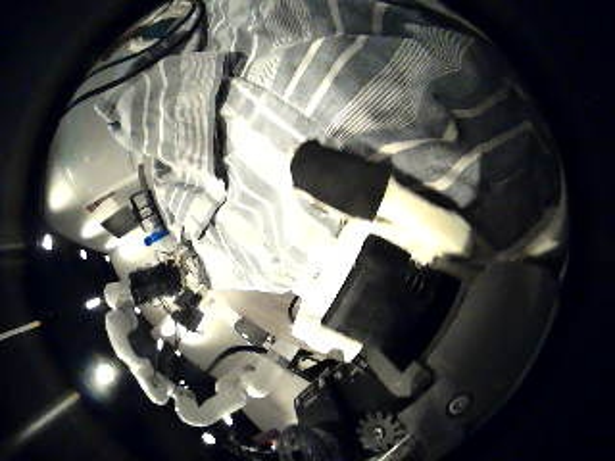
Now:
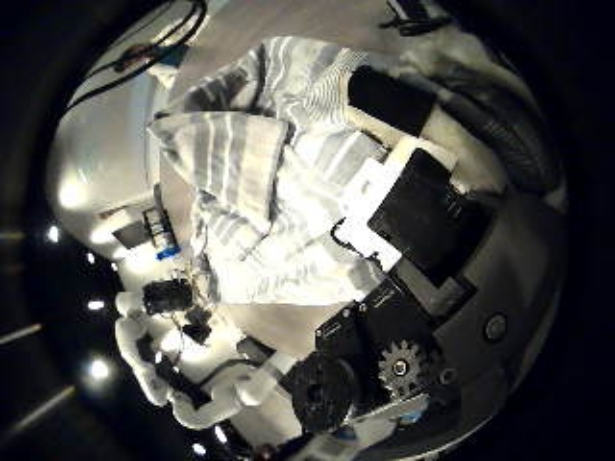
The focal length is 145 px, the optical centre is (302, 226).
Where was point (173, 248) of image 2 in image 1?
[161, 231]
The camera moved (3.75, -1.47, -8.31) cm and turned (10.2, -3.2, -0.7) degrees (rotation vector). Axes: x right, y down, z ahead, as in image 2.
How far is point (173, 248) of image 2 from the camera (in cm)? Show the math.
Same point in image 1: (161, 231)
Lens distortion: too large to triangulate
Depth ≈ 94.5 cm
